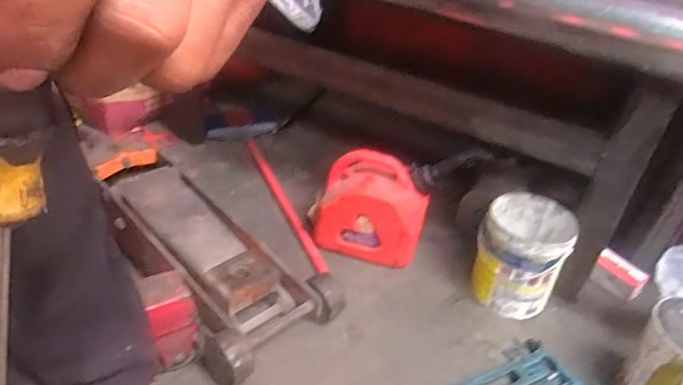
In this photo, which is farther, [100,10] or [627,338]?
[627,338]

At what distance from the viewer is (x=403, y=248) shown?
1230mm

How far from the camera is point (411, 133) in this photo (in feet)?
6.650

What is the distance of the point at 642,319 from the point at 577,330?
0.132m

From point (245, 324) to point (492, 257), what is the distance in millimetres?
519

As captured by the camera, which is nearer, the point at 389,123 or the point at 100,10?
the point at 100,10

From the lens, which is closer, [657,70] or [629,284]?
[657,70]

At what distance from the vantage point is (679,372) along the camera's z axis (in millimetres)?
913

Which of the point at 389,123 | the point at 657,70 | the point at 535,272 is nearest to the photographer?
the point at 657,70

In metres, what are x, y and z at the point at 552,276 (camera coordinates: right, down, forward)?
(0.430, 0.171, 1.136)

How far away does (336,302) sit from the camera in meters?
1.068

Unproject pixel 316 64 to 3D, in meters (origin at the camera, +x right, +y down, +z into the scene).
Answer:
(-0.060, -0.300, 1.304)

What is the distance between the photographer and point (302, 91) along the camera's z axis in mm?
1992

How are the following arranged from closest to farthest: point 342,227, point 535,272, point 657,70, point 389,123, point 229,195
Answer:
point 657,70 < point 535,272 < point 342,227 < point 229,195 < point 389,123

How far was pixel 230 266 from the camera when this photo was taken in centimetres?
107.2

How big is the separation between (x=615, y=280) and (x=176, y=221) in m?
0.990

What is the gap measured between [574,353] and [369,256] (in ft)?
1.563

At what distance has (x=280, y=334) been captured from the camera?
3.429 ft

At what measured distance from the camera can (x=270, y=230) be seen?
131.6cm

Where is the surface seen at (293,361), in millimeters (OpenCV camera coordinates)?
(-89, 311, 1023)

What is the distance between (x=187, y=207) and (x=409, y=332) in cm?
53.4

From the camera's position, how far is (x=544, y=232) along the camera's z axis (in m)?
1.220

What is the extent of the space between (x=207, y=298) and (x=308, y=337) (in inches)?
8.24
